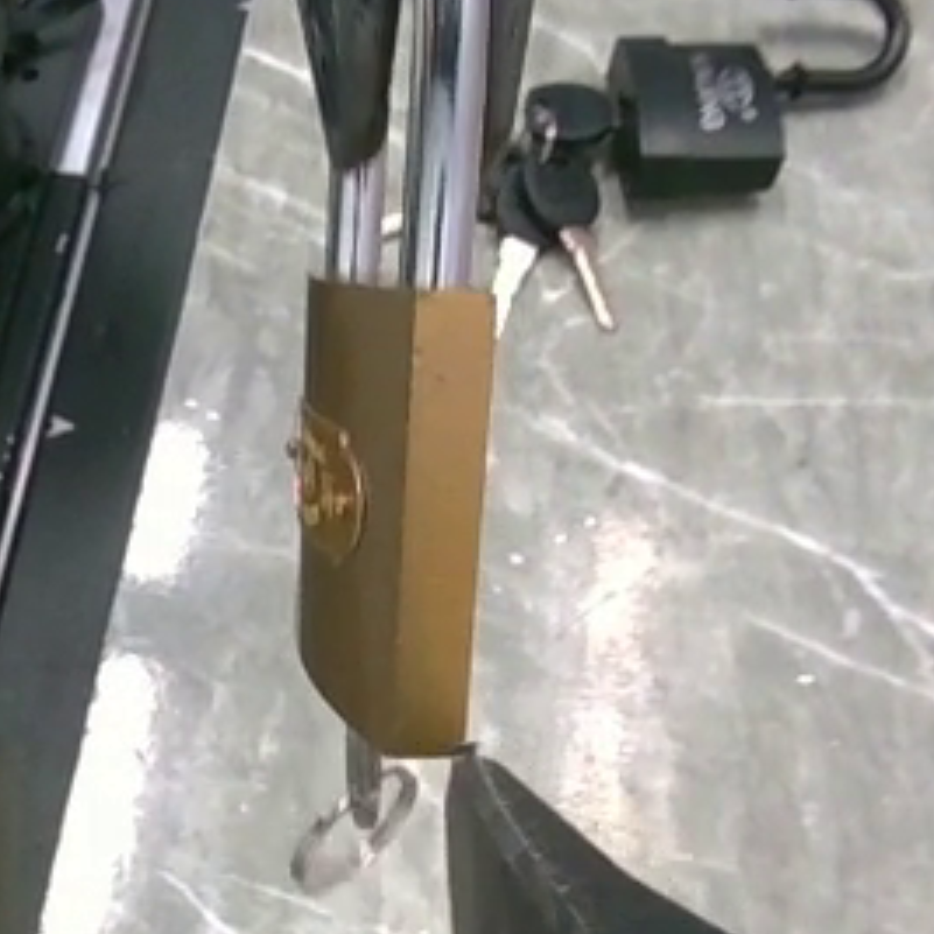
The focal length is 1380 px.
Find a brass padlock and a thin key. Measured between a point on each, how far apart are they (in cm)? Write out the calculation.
Brass padlock: pixel (400, 369), depth: about 14.3 cm
Thin key: pixel (522, 236), depth: about 44.7 cm
Gap across the image: about 12.0 cm
Depth gap = 44.7 - 14.3 = 30.4 cm
Total distance = sqrt(gap across the image^2 + depth gap^2) = sqrt(12.0^2 + 30.4^2) = 32.7 cm
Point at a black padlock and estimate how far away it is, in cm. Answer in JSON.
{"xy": [704, 103], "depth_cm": 43.7}
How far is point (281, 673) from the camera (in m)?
0.405
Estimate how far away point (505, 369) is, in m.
0.437
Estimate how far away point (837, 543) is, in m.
0.411
